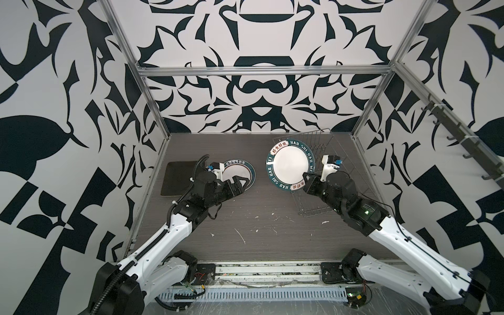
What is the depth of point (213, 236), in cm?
84.8
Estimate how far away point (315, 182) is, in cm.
63.8
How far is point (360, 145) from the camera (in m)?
1.25
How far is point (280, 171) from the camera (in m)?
0.80
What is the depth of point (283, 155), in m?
0.80
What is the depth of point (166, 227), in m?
0.52
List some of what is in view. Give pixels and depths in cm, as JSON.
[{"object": "dark square plate", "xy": [171, 169], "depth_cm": 104.9}]
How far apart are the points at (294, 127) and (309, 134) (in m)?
0.18
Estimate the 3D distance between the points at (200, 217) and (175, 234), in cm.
8.7
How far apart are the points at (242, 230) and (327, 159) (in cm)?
47.9
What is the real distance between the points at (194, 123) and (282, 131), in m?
0.56
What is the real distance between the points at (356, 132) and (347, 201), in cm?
88.4
